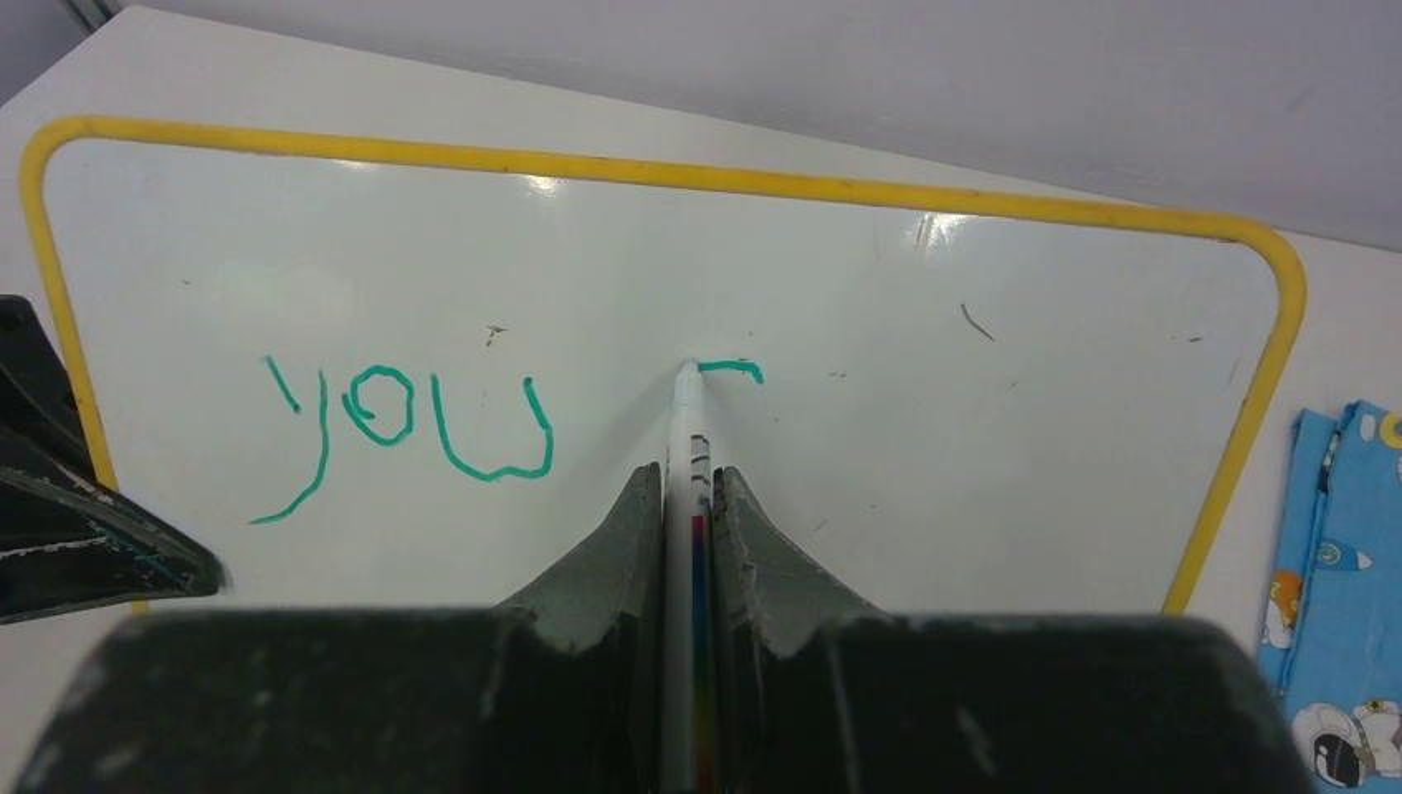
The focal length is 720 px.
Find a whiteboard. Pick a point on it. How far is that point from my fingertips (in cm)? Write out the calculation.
Where the fingertips would meet: pixel (689, 480), depth ≈ 15.0 cm
Whiteboard: pixel (976, 434), depth ≈ 20.2 cm
Ahead = object depth - fingertip depth = 20.2 - 15.0 = 5.2 cm
Right of the fingertips ≈ 8.1 cm
Down from the fingertips ≈ -0.7 cm
Distance = √(ahead² + right² + down²) = √(5.2² + 8.1² + (-0.7)²) = 9.7 cm
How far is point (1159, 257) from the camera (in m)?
0.182
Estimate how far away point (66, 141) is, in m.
0.195
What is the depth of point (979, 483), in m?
0.208
